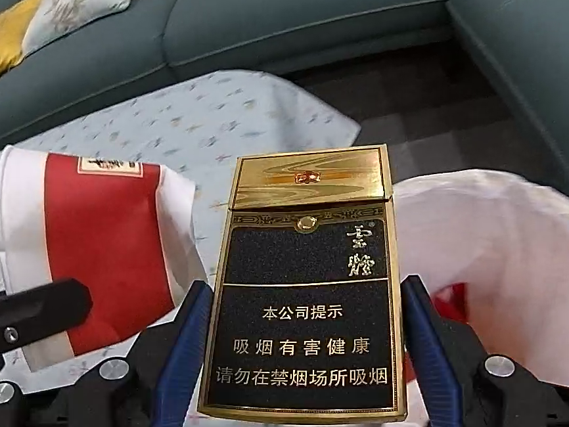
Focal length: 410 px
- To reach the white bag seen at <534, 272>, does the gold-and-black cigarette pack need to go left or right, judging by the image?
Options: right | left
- right
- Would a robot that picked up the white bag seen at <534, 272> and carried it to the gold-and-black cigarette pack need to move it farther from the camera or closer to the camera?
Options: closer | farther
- closer
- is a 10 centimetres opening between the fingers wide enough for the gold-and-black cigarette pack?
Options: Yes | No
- Yes
